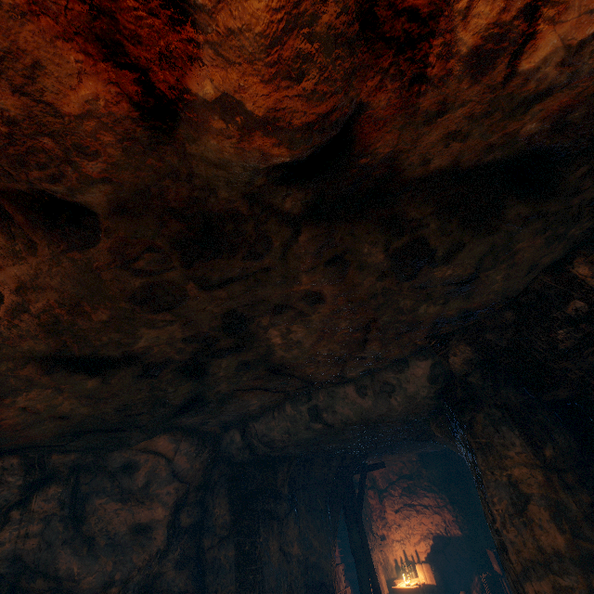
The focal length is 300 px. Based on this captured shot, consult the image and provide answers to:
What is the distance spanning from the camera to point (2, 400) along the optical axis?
3311mm

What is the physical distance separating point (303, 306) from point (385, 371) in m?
2.91

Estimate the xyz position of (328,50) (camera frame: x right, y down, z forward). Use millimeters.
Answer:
(142, -1125, 1356)

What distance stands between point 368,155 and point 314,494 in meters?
9.81

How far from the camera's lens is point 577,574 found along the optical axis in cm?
344

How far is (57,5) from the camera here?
1.19 metres

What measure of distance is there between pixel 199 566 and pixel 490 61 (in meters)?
9.71

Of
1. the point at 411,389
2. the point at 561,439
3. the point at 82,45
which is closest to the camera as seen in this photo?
the point at 82,45

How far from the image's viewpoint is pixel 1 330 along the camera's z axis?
2666 millimetres

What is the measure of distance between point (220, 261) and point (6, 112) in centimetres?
159

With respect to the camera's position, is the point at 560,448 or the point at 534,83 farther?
the point at 560,448

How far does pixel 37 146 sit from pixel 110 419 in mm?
4367

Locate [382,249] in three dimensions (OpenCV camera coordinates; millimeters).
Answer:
(926, -516, 3203)

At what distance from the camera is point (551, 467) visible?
4.18 m

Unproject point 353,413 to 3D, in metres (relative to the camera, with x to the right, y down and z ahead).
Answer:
(1.18, 2.45, 6.25)

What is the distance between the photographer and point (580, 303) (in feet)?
12.6

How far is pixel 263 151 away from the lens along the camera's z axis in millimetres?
1609

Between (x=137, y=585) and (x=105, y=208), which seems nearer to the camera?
(x=105, y=208)

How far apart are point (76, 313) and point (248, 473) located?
6540 millimetres

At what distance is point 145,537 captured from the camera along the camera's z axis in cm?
615

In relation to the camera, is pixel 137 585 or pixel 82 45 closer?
pixel 82 45

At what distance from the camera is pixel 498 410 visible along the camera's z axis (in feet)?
14.9

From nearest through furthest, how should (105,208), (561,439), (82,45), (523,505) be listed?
(82,45), (105,208), (523,505), (561,439)
